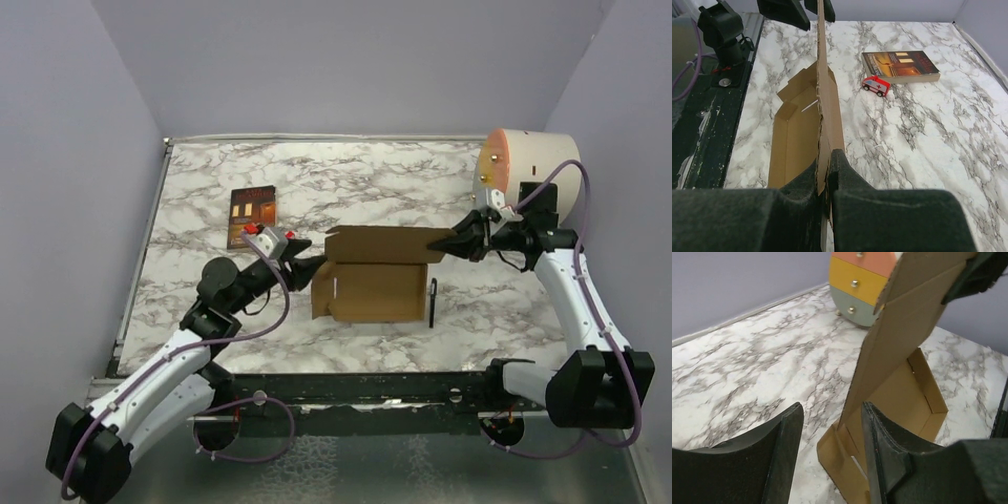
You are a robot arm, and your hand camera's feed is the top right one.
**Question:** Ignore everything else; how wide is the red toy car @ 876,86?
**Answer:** 4 cm

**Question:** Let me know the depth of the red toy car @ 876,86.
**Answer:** 52 cm

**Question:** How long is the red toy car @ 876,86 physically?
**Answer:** 7 cm

